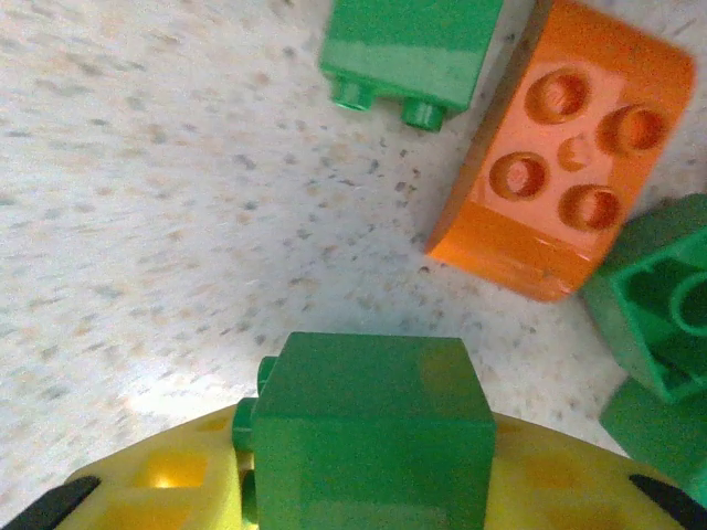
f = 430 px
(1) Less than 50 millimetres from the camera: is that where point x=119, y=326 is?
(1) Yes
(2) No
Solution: 2
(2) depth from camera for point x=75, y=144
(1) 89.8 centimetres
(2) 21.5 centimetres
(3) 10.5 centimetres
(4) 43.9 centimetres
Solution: 3
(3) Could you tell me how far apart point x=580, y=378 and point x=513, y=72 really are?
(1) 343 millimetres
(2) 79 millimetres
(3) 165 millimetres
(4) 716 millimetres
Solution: 2
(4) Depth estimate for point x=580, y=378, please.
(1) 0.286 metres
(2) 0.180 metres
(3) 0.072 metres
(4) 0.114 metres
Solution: 4
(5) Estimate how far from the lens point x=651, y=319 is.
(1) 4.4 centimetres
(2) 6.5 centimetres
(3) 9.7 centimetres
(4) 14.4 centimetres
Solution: 3
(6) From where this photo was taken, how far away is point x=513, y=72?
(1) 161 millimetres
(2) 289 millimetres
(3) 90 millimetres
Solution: 3
